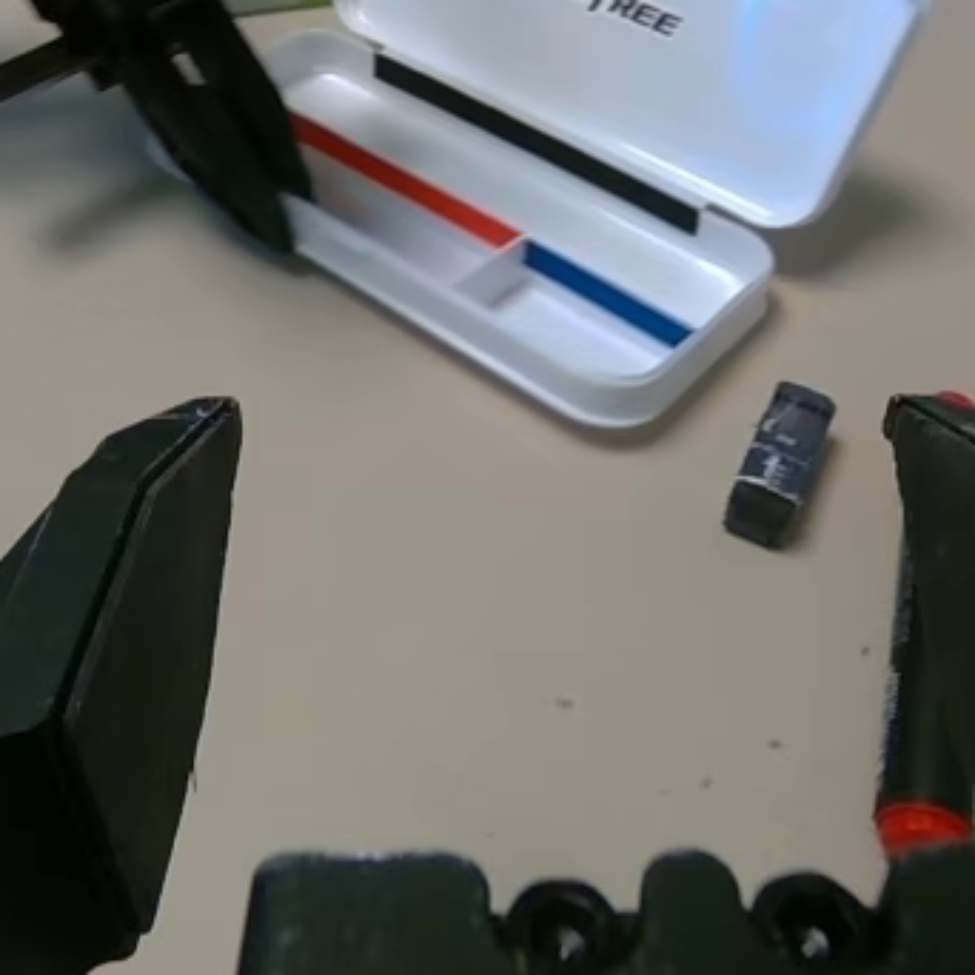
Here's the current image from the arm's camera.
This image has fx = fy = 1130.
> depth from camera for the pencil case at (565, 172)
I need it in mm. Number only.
364
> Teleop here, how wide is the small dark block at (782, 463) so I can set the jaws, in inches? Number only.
0.7
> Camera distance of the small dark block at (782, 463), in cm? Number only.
26.9
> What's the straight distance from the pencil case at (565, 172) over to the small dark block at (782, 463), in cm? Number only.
13.6
